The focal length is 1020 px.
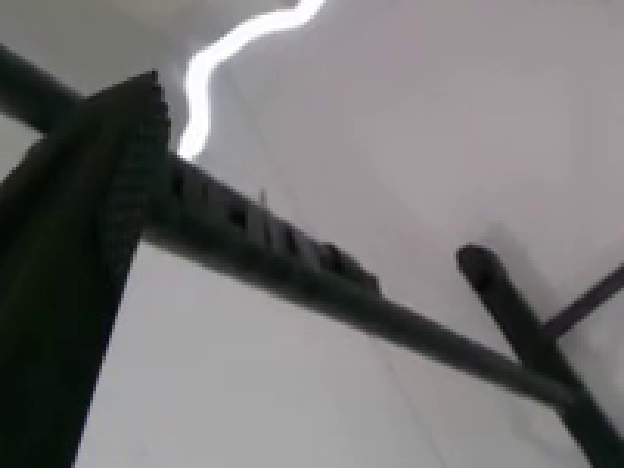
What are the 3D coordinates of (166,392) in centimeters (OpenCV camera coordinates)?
(-16.5, 18.4, 125.7)

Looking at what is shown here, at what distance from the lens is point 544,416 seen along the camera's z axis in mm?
1025

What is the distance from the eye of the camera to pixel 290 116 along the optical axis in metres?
1.274

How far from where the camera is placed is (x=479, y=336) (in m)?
1.088

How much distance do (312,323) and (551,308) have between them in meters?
0.282

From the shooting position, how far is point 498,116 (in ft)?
3.738

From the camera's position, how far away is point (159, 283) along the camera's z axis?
4.267ft

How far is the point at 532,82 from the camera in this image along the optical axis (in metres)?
1.129

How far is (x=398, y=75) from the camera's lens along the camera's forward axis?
121.5 cm

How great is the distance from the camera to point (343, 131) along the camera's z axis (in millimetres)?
1233

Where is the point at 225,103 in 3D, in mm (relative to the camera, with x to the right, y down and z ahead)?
(-107, -170, 1325)

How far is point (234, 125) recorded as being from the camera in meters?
1.311

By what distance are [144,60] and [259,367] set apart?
40.4 cm

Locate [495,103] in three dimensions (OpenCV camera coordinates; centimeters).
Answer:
(21.4, -15.0, 114.4)
